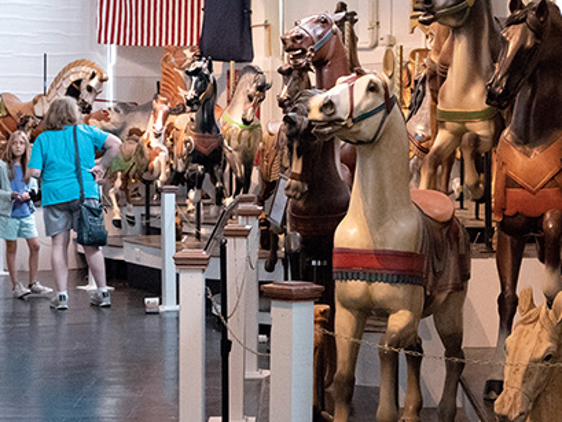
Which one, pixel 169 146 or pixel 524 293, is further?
pixel 169 146

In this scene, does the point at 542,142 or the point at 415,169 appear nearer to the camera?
the point at 542,142

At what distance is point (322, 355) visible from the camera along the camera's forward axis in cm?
545

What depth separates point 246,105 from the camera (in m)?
11.7

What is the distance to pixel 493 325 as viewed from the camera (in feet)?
21.8

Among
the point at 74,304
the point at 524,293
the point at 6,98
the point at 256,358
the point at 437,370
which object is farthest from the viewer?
the point at 6,98

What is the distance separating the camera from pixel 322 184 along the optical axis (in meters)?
5.38

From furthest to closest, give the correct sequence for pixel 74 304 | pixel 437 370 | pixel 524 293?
pixel 74 304 > pixel 437 370 > pixel 524 293

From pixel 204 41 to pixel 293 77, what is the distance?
38.4 ft

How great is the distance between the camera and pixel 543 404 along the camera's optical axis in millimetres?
4724

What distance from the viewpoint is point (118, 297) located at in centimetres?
1227

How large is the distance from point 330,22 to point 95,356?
3999 millimetres

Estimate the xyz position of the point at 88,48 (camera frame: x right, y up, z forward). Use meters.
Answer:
(-2.71, 2.28, 19.31)

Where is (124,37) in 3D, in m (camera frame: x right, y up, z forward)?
(-2.13, 2.36, 18.69)

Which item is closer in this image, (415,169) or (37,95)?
(415,169)

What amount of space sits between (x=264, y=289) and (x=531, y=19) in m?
1.69

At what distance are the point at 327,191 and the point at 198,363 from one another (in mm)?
879

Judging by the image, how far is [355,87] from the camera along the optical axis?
4.64m

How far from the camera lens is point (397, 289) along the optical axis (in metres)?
4.69

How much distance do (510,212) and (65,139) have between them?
21.5 feet

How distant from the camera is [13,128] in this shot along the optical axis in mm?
16375

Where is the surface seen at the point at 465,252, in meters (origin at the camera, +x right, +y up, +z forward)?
(0.68, -0.15, 5.10)

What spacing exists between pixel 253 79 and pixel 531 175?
19.8 ft
